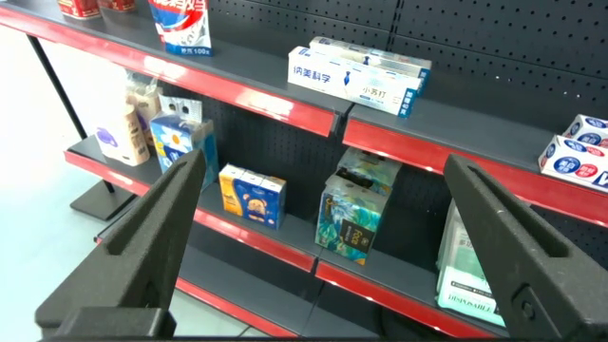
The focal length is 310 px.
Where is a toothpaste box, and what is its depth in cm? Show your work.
Location: (573, 161)
Edge pixels: (571, 182), (582, 143)
Apparent span = √((582 − 571)² + (182 − 143)²) = 41 px
Actual span ≈ 5.3 cm
Distance from the camera = focal length × actual span / apparent span = 310 × 5.3 / 41 = 40.1 cm
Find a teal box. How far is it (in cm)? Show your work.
Location: (351, 210)
Edge pixels: (320, 208), (376, 231)
Apparent span = √((376 − 320)² + (231 − 208)²) = 61 px
Actual span ≈ 13.1 cm
Distance from the camera = focal length × actual span / apparent span = 310 × 13.1 / 61 = 66.6 cm
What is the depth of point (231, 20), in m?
0.781
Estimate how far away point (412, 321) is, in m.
1.031
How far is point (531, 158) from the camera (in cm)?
45.3
